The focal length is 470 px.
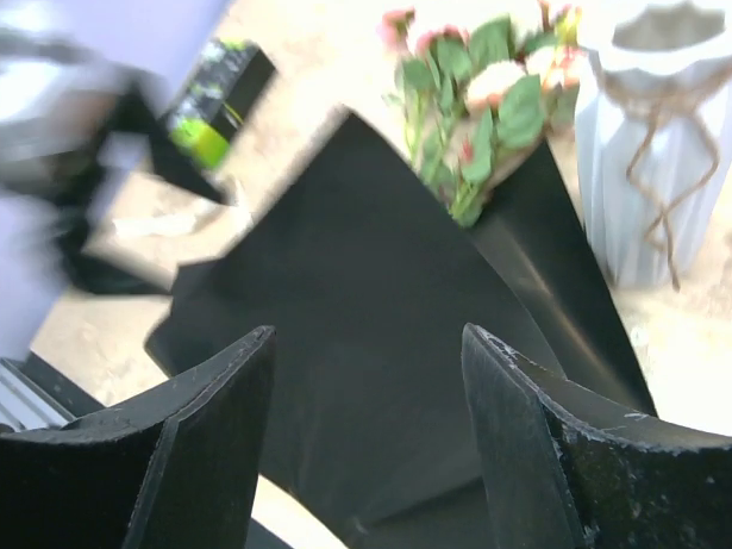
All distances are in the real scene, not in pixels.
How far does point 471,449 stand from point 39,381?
24.67 inches

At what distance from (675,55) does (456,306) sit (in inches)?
10.37

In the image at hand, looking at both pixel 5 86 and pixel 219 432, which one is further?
pixel 5 86

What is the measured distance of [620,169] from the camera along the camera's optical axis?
9.34 inches

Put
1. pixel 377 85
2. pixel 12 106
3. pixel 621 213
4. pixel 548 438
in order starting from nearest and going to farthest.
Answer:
1. pixel 548 438
2. pixel 12 106
3. pixel 621 213
4. pixel 377 85

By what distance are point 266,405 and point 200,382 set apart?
0.139ft

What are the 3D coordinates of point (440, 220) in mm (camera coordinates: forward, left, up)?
(415, -67, 48)

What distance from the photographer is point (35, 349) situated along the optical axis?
0.70 metres

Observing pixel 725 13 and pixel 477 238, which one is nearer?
pixel 725 13

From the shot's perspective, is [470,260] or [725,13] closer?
[725,13]

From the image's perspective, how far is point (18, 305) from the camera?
2.307 ft

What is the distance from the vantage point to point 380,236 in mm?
432

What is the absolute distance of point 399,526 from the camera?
0.38 meters

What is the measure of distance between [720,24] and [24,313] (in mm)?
865

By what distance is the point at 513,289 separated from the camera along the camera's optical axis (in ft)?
1.35

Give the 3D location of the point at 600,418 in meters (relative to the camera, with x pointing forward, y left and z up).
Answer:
(0.074, -0.038, -0.023)

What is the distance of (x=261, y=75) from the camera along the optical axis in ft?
2.21

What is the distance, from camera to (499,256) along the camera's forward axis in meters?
0.43

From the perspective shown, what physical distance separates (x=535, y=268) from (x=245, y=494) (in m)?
0.35

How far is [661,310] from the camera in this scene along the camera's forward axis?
35.9 cm

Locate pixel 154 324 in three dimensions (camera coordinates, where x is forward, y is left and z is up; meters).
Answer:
(0.603, 0.272, -0.064)

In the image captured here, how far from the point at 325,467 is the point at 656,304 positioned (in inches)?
12.24

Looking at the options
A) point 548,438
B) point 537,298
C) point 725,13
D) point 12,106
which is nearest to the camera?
point 548,438
